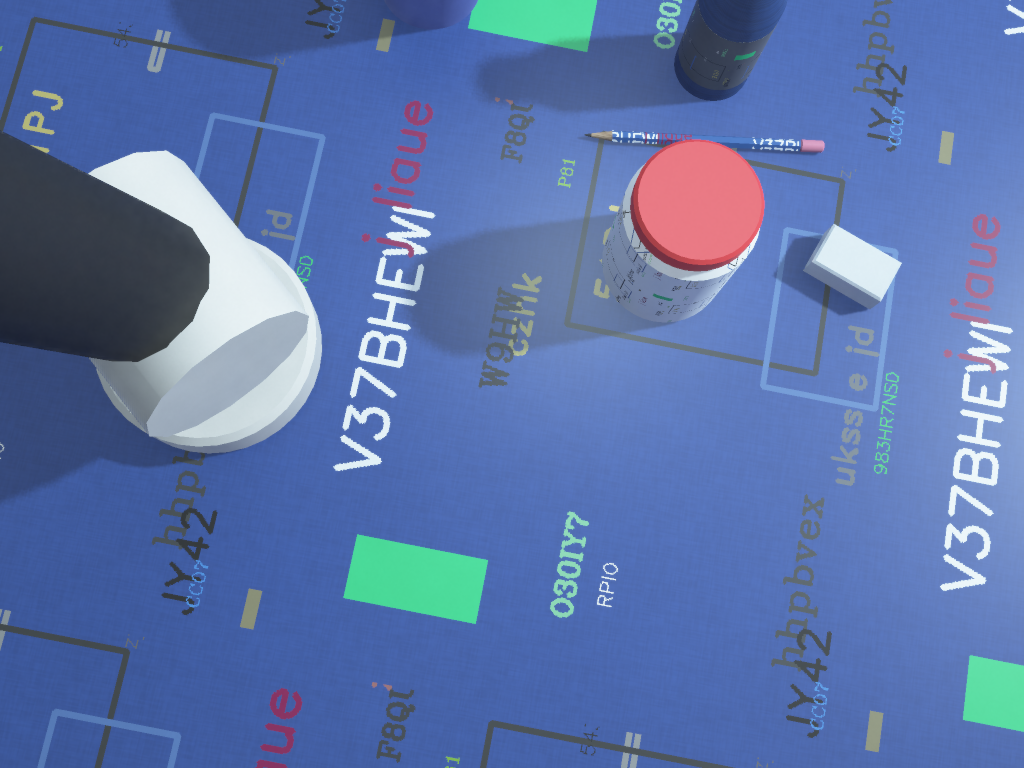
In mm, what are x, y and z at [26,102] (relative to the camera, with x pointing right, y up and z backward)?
(-288, 167, -683)

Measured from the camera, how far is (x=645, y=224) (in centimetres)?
56.8

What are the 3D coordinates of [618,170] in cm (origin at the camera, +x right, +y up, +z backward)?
(6.4, 12.8, -69.2)

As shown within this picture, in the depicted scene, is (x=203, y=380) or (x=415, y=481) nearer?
(x=203, y=380)

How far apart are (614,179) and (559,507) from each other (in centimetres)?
20.0

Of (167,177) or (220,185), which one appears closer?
(167,177)

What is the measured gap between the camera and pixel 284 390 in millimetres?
621

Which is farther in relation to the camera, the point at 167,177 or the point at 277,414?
the point at 277,414

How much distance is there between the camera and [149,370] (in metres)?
0.500

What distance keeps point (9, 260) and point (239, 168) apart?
13.32 inches

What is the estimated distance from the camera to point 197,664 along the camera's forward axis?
0.625 meters

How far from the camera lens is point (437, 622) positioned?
0.635m

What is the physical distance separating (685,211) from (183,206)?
9.45 inches

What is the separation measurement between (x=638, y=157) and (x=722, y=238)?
144mm

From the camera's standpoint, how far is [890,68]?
713mm

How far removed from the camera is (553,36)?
707 mm

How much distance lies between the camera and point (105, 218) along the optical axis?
0.413m
